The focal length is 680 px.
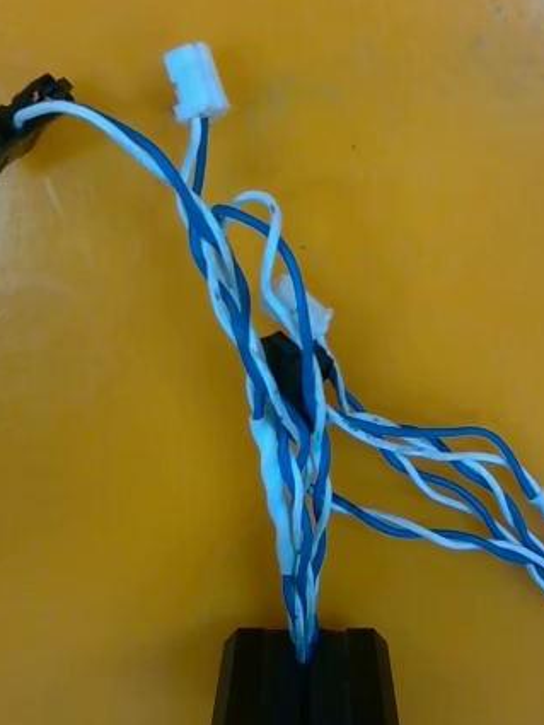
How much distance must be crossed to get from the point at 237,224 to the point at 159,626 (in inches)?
2.42

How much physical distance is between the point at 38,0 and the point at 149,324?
0.041 meters

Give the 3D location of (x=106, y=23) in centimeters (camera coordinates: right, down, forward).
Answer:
(-2.0, -4.0, 7.9)

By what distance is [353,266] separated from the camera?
0.285 ft

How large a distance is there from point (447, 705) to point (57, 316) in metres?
0.084

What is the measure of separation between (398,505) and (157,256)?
0.048 meters

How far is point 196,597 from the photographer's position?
0.336 ft

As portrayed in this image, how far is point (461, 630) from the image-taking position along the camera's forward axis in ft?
0.338

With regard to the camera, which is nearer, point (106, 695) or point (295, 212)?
point (295, 212)

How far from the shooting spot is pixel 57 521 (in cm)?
9.9

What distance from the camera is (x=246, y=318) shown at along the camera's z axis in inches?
3.27

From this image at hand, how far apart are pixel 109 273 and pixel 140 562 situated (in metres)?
0.042

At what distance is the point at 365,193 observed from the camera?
3.30 inches

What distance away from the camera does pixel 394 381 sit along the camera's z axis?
0.091m

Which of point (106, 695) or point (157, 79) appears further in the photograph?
point (106, 695)

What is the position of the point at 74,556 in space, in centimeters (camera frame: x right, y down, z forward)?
(-2.9, 2.8, 10.1)

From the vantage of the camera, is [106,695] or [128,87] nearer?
[128,87]

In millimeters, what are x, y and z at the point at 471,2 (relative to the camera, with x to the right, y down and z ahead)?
(24, -43, 77)

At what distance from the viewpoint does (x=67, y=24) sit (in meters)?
0.079

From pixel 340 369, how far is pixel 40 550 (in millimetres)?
51

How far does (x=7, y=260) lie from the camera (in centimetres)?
8.8
